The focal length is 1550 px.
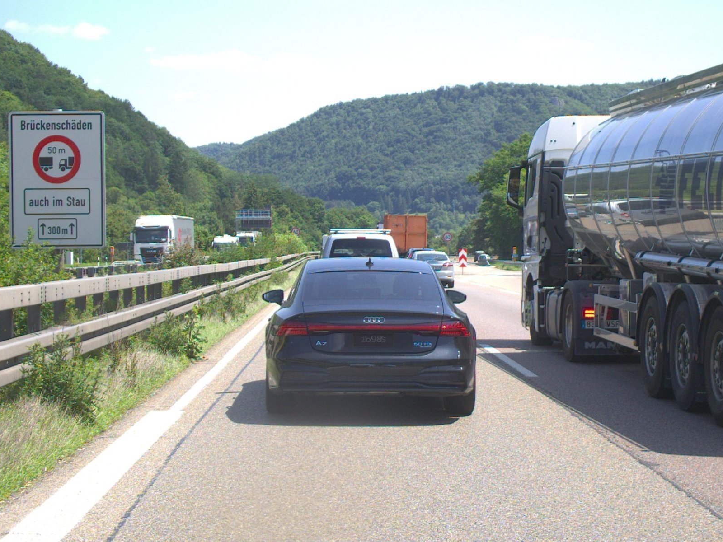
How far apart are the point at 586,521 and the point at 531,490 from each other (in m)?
1.10

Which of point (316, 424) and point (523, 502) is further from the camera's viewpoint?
point (316, 424)

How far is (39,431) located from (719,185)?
6.58m

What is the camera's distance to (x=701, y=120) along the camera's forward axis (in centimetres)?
1564

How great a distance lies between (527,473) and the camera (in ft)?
34.7

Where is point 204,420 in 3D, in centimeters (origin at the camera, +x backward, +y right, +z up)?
(-1363, -139, -131)

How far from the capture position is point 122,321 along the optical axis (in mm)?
17081

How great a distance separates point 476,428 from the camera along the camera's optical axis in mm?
13244

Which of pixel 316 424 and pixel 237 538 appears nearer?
pixel 237 538

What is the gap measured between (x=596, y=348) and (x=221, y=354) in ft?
17.7

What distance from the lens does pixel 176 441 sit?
39.7ft

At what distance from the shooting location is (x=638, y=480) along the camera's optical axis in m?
10.3

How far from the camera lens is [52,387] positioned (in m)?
12.1

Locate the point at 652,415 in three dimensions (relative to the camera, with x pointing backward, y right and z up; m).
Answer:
(-14.27, 2.69, -1.32)

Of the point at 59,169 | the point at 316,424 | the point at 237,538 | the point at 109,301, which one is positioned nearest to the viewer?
the point at 237,538

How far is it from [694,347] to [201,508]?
680cm

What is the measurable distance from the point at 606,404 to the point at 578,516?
6.57 metres

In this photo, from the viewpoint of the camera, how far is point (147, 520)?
8.65 metres

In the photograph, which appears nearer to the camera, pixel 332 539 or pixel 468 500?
pixel 332 539

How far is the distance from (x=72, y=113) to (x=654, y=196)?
9.76 metres

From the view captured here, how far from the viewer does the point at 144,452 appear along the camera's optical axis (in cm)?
1145

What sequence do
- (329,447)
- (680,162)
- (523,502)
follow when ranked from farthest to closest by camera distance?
1. (680,162)
2. (329,447)
3. (523,502)

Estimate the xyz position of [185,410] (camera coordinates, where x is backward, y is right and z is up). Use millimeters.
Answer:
(-14511, -1648, -1296)
